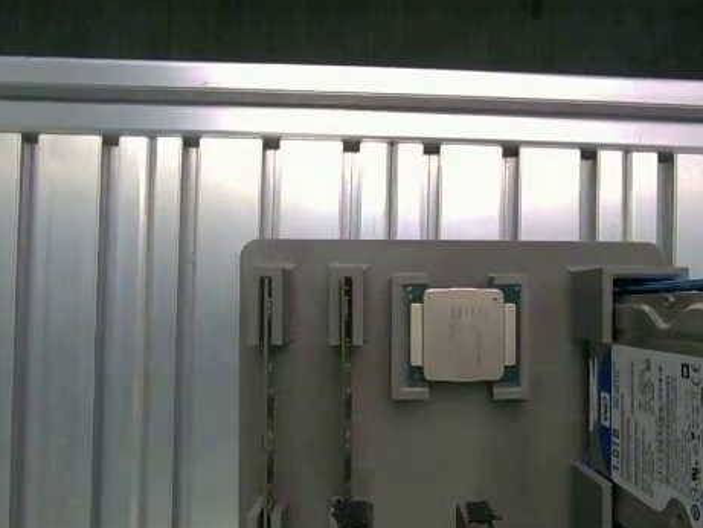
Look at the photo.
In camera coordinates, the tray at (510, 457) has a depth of two hundred eighty-one millimetres.
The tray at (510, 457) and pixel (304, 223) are one hundred fifty-two millimetres apart.
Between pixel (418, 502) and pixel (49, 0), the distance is one thousand two hundred fifty-seven millimetres.
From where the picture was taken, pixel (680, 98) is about two hundred ninety-nine millimetres away.
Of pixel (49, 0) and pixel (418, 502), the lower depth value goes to pixel (418, 502).
